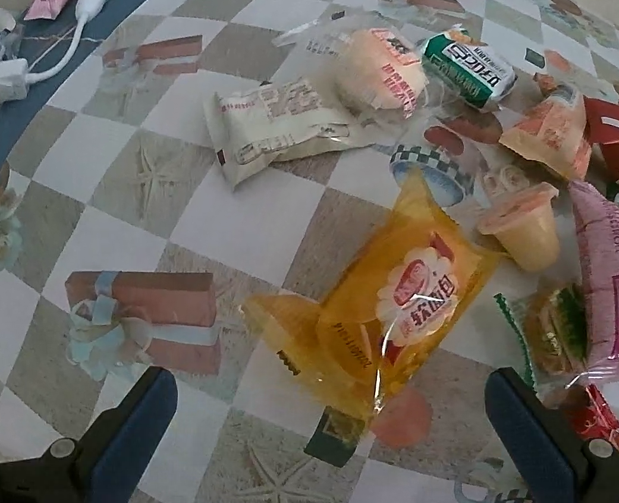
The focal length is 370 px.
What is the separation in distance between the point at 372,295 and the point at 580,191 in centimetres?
13.3

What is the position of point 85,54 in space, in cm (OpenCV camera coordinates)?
(-20.4, -17.9, 25.0)

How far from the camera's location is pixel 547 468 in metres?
0.059

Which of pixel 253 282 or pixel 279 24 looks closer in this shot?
pixel 253 282

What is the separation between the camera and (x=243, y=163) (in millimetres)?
185

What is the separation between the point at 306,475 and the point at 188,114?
0.716ft

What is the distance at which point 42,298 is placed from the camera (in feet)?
0.567

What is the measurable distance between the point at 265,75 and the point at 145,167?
0.332ft

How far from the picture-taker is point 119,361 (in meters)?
0.162

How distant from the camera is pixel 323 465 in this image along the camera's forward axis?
0.144 m

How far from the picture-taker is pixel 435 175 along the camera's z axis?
20.2 centimetres

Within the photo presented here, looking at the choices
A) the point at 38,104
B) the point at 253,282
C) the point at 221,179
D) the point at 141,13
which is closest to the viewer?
the point at 253,282

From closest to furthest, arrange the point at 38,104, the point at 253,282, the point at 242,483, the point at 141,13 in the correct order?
the point at 242,483
the point at 253,282
the point at 38,104
the point at 141,13

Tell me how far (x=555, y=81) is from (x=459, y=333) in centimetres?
21.0

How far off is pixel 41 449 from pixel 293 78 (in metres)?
0.279

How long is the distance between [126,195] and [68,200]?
0.151 ft

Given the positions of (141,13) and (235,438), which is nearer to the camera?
(235,438)

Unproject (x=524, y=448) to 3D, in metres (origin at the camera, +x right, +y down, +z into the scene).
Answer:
(0.054, 0.050, 0.071)

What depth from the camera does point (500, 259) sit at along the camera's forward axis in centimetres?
18.1

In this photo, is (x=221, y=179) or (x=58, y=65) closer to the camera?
(x=221, y=179)

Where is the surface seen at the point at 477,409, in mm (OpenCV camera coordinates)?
(82, 78, 154)

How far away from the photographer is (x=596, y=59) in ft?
0.875

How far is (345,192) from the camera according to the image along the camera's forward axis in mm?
197
